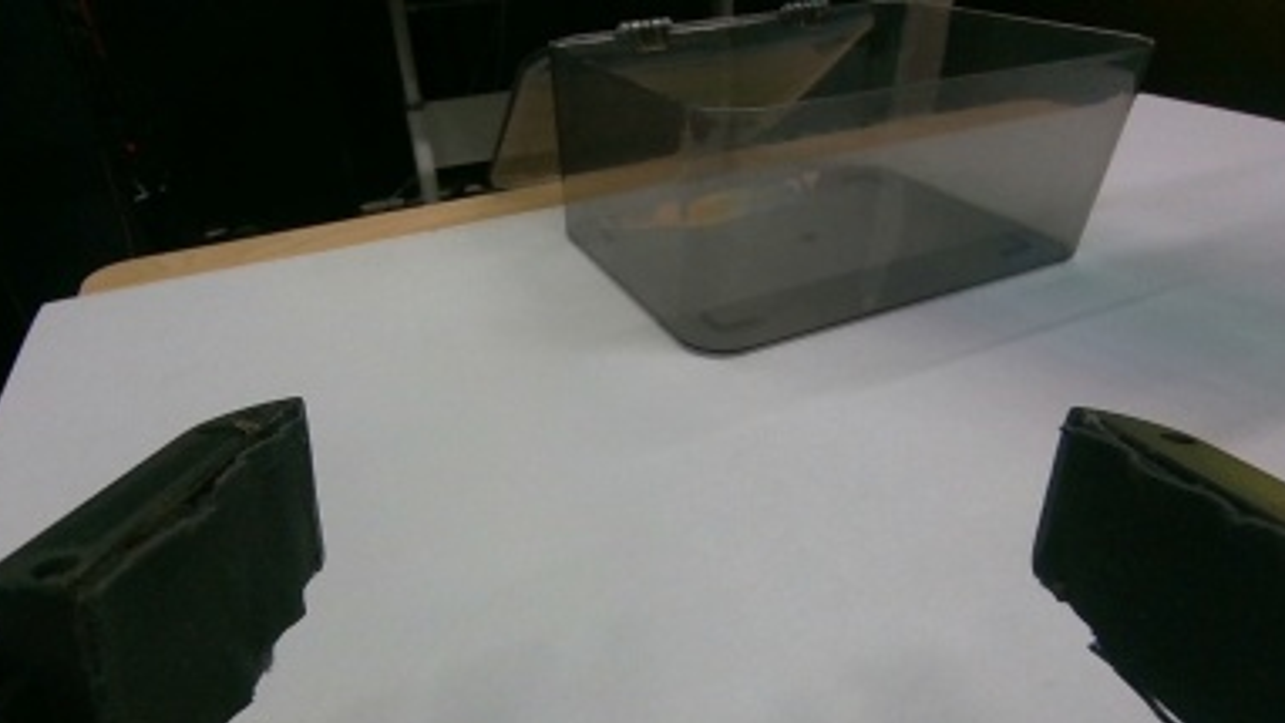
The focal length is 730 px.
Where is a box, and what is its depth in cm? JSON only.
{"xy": [839, 166], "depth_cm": 27.3}
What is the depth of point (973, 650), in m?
0.188
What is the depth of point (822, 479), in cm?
24.2
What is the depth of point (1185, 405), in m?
0.267
